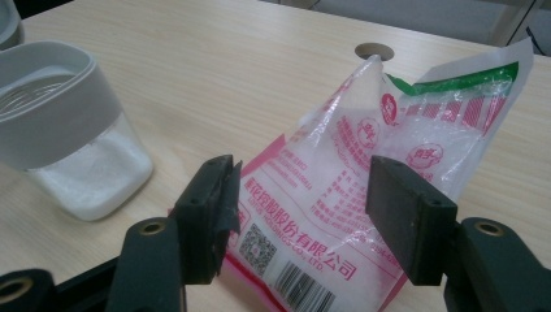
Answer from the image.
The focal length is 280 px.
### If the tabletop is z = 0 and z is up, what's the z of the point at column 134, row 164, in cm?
2.5

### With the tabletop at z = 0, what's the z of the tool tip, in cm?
10.0

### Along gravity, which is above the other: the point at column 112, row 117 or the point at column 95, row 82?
point at column 95, row 82

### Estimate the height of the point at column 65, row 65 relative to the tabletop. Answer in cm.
9.0

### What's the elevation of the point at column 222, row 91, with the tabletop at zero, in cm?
0.0

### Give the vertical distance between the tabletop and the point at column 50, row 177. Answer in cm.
5.2

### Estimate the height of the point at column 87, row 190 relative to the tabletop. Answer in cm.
3.0

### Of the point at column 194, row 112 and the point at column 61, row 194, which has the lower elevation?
point at column 194, row 112

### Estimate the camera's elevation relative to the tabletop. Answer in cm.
18.9

